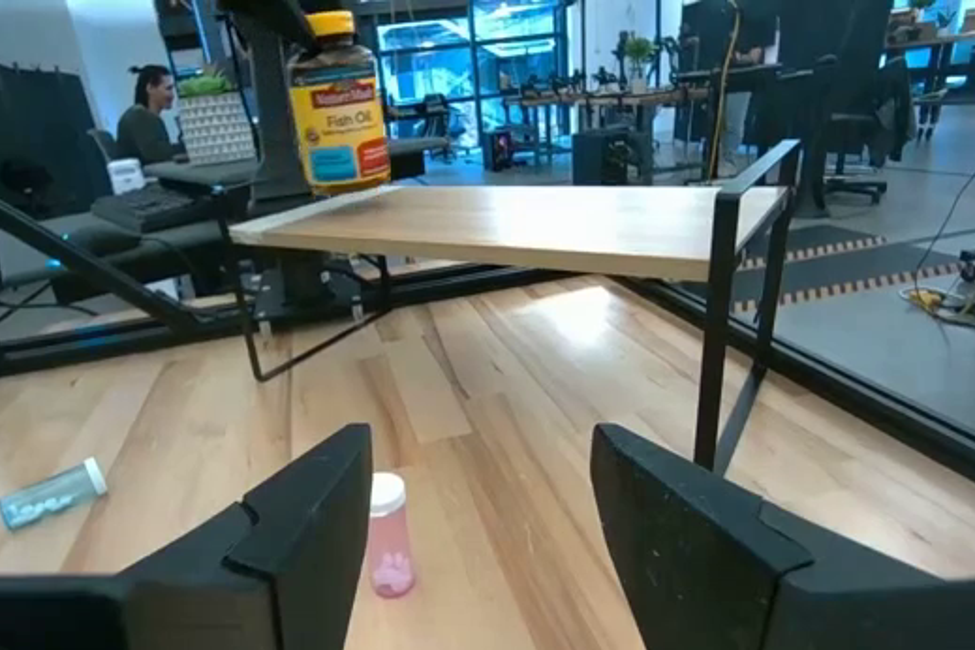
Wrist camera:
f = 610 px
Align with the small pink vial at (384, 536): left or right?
Hmm, left.
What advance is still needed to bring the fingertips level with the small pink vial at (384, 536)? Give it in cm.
The small pink vial at (384, 536): 15.0 cm.
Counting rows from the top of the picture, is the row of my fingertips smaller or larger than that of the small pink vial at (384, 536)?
The row number is smaller for the fingertips.
